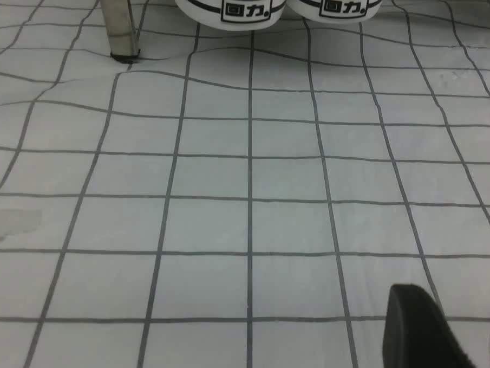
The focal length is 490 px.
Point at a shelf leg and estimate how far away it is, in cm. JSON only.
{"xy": [120, 27], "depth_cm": 36.5}
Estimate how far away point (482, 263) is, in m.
0.268
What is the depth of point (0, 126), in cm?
31.5
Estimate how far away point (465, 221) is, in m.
0.288
